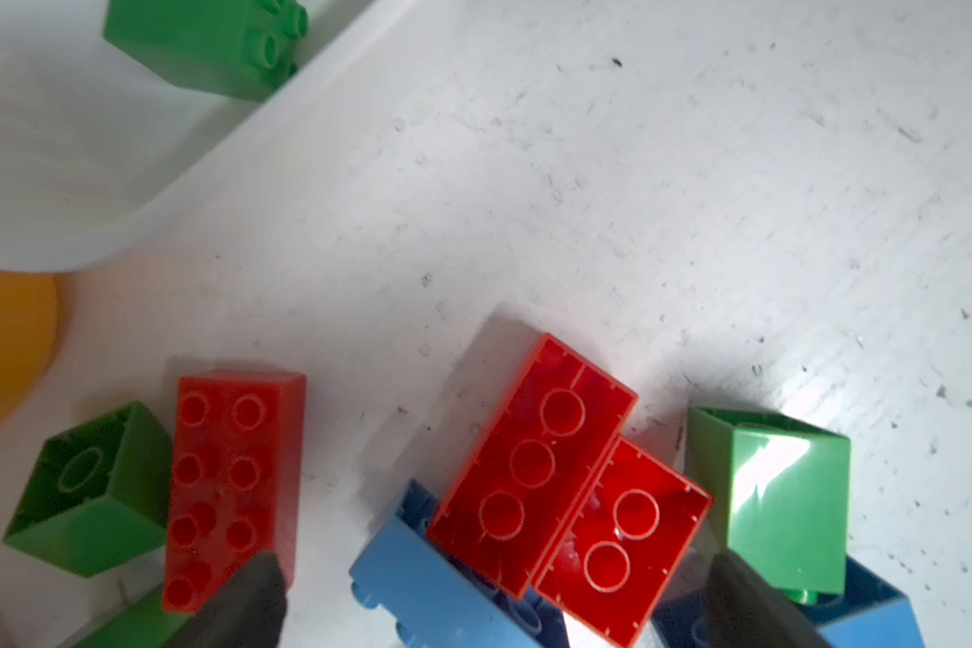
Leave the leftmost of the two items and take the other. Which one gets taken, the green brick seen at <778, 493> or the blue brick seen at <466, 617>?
The green brick.
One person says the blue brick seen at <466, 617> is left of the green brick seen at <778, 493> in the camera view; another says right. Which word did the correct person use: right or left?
Left.
